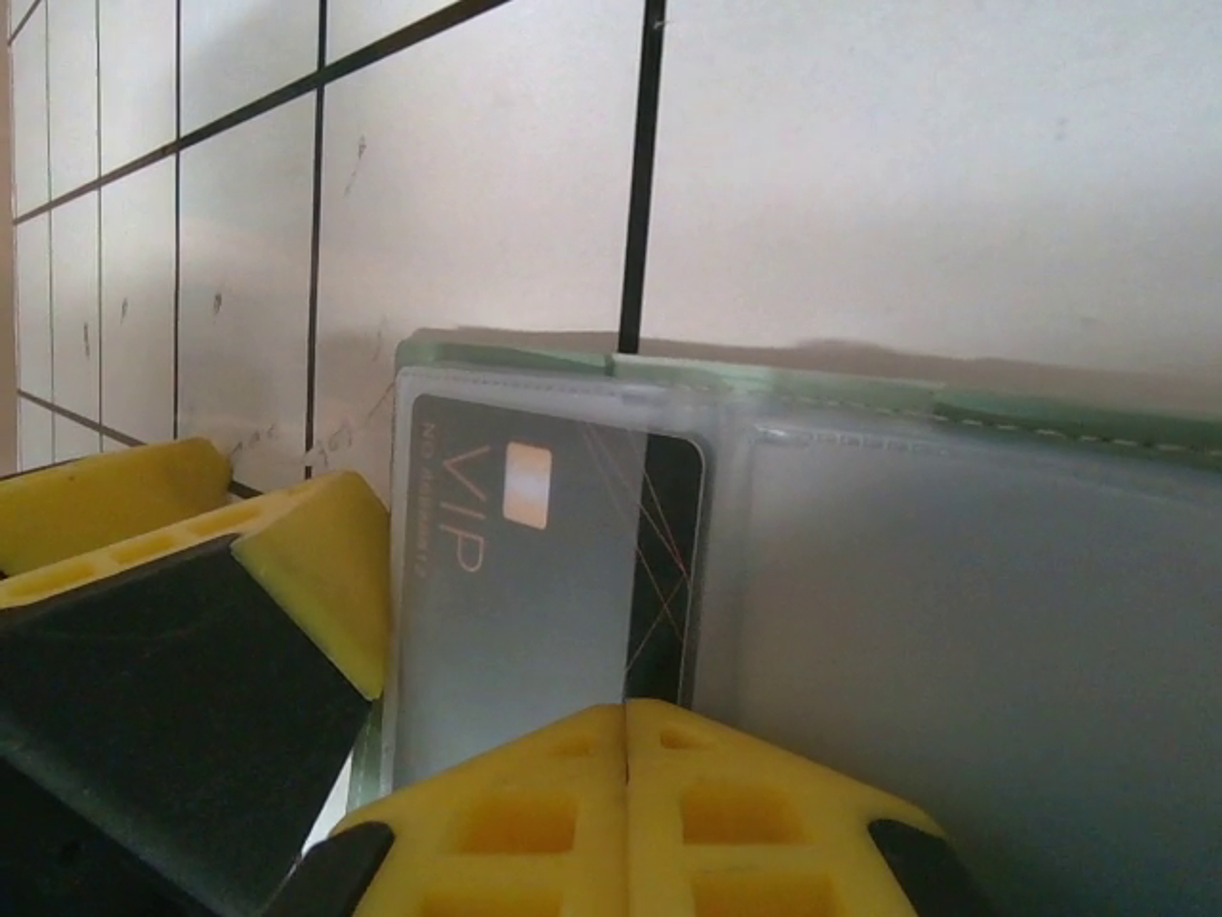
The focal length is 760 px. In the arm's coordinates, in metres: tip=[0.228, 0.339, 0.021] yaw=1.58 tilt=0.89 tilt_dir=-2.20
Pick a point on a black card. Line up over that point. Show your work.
Black card: pixel (545, 575)
Going straight down, the gripper lands at: (676, 726)
Offset right in the image ≈ -0.023 m
Offset up in the image ≈ 0.018 m
Image right, in the arm's axes = (cos(yaw), sin(yaw)) = (cos(1.58), sin(1.58)) = (-0.009, 1.000)
Image up, in the arm's axes = (-sin(yaw), cos(yaw)) = (-1.000, -0.009)
Move = offset right × image right + offset up × image up = -0.023 × (-0.009, 1.000) + 0.018 × (-1.000, -0.009) = (-0.018, -0.023) m
Goal = tip + move = (0.228, 0.339) + (-0.018, -0.023) = (0.210, 0.316) m
Length of the move = √((-0.018)² + (-0.023)²) = 0.029 m
Lined up to begin with (within 0.02 m)? 0.029 ≥ 0.02, so no
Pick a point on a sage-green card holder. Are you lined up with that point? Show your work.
Sage-green card holder: pixel (955, 633)
Going straight down, the gripper lands at: (676, 726)
Offset right in the image ≈ 0.037 m
Offset up in the image ≈ 0.017 m
Image right, in the arm's axes = (cos(yaw), sin(yaw)) = (cos(1.58), sin(1.58)) = (-0.009, 1.000)
Image up, in the arm's axes = (-sin(yaw), cos(yaw)) = (-1.000, -0.009)
Move = offset right × image right + offset up × image up = 0.037 × (-0.009, 1.000) + 0.017 × (-1.000, -0.009) = (-0.017, 0.037) m
Goal = tip + move = (0.228, 0.339) + (-0.017, 0.037) = (0.211, 0.376) m
Length of the move = √((-0.017)² + 0.037²) = 0.041 m
Lined up (within 0.02 m)? 0.041 ≥ 0.02, so no
